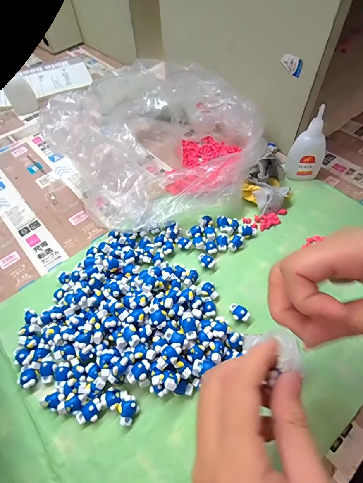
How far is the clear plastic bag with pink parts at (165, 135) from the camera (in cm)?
36.6
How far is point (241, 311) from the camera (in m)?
0.278
